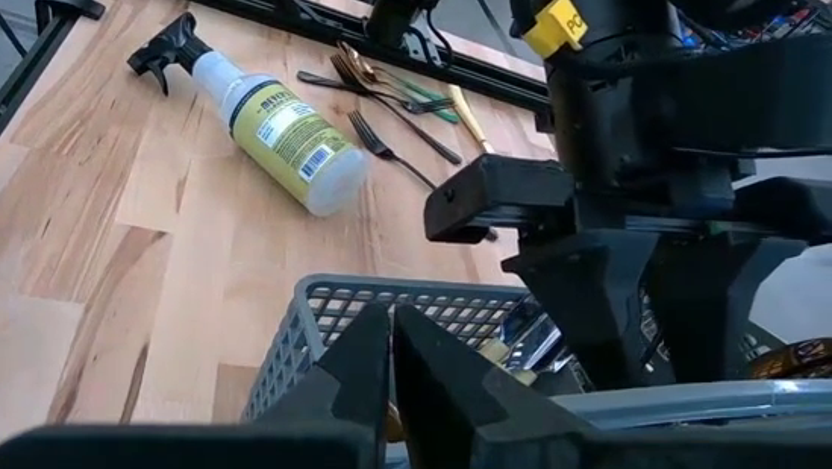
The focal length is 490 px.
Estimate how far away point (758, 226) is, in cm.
21.5
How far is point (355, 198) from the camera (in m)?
0.48
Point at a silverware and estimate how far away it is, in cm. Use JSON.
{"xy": [414, 107], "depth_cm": 62.6}
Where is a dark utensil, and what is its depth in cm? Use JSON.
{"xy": [373, 143], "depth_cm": 53.7}
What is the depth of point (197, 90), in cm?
49.6
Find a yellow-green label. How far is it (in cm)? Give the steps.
Pixel: (282, 134)
Opposite edges: (259, 164), (312, 107)
Apparent size = sqrt((312 - 259)**2 + (164 - 107)**2) = 78 px
Real size ~ 6.6 cm
Depth = focal length * real size / apparent size = 490 * 6.6 / 78 = 41.5 cm
